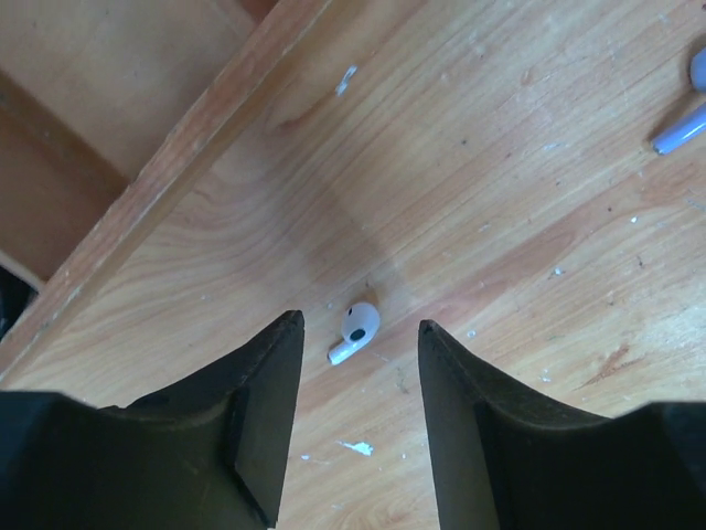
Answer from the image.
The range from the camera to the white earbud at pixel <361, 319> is 15.5 cm.
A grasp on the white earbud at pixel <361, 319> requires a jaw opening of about 1.1 cm.
